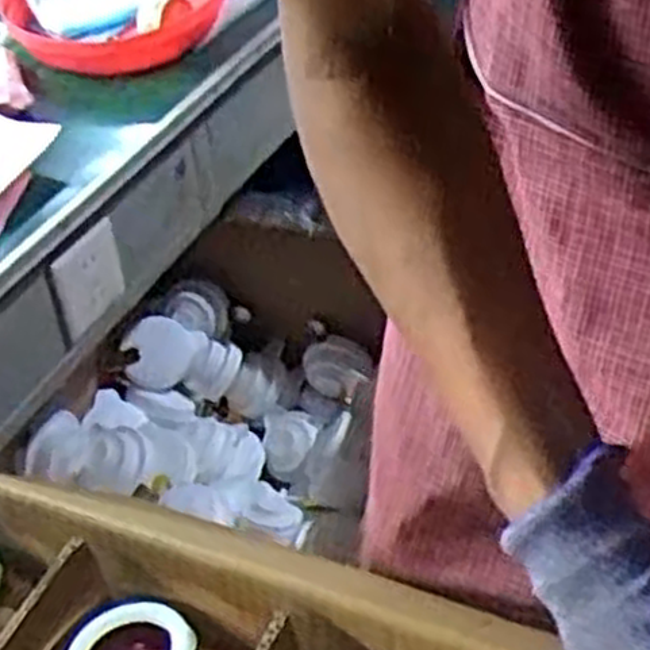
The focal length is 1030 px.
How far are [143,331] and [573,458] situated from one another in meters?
0.94

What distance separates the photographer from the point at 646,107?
0.46 meters

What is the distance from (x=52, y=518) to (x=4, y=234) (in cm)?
35.5

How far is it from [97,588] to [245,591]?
0.231 feet

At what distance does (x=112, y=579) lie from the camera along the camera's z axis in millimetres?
494

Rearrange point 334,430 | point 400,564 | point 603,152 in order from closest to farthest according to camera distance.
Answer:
point 603,152 → point 400,564 → point 334,430

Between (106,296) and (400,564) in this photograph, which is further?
(106,296)

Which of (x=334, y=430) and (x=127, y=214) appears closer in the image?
(x=127, y=214)

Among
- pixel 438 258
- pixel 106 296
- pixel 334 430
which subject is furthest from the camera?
pixel 334 430

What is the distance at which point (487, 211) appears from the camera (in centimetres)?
39.3

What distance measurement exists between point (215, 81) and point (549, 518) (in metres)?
0.79

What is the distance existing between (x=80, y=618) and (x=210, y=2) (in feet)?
2.42

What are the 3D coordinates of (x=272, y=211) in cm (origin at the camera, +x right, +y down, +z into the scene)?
(-6.4, -13.8, 126.3)

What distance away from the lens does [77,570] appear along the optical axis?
491 millimetres

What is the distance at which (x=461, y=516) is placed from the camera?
629 millimetres

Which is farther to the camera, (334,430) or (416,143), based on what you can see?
(334,430)

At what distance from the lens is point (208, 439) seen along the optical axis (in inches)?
47.18

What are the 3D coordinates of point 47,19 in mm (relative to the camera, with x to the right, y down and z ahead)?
(-285, -314, 1073)

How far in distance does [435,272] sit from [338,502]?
0.74m

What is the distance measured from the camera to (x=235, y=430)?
123.6 centimetres

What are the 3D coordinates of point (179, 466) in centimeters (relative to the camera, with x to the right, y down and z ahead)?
(-16.4, 15.9, 114.9)

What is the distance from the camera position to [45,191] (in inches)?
34.07

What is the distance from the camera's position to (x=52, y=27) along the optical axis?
1067 mm
